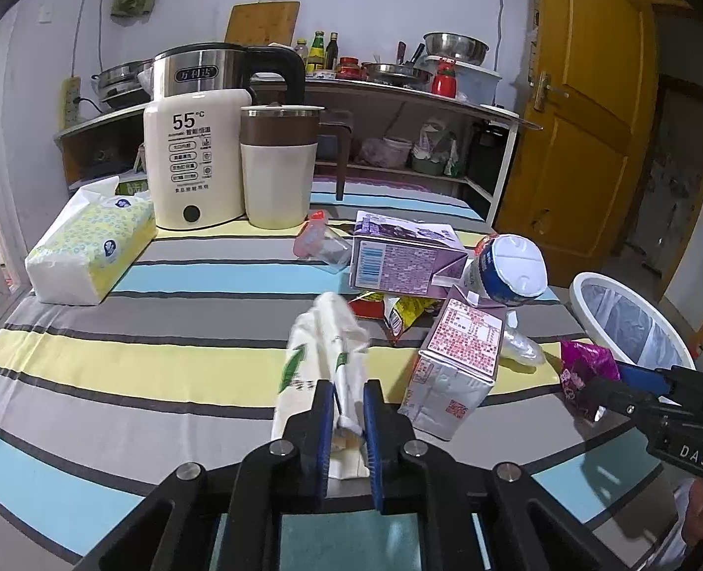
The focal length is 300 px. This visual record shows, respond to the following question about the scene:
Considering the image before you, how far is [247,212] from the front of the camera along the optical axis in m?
0.328

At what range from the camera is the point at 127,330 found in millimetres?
178

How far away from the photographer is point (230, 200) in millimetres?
324

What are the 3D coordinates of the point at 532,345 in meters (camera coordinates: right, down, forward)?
(0.127, 0.040, 0.183)

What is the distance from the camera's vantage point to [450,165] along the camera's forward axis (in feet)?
3.913

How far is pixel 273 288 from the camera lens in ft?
0.782

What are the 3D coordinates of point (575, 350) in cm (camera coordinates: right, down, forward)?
(16.2, 4.4, 17.2)

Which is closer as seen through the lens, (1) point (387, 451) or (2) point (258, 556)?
(2) point (258, 556)

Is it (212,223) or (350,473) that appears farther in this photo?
(212,223)

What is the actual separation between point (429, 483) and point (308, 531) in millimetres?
78

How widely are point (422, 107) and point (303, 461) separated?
1451 mm

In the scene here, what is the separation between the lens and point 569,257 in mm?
1259

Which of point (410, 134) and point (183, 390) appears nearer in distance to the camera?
point (183, 390)

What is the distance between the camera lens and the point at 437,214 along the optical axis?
428mm

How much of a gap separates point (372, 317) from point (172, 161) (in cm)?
26.8

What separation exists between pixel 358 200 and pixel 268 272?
8.71 inches

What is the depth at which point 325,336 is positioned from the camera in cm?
13.2
